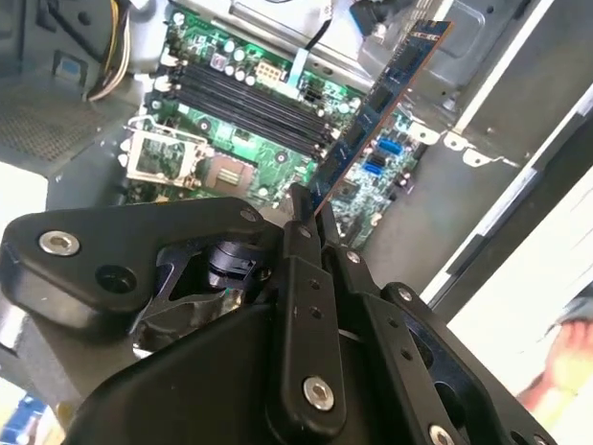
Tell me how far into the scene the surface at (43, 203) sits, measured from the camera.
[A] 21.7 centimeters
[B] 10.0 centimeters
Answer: A
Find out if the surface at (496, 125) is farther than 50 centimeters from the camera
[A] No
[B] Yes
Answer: A
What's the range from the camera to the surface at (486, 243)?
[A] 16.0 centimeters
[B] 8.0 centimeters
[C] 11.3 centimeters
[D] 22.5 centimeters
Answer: D
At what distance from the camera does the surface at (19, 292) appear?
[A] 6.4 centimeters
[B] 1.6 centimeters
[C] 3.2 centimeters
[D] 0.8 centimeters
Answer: A
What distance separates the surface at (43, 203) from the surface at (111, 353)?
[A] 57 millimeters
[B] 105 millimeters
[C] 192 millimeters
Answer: C
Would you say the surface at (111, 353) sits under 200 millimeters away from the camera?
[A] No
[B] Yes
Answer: B
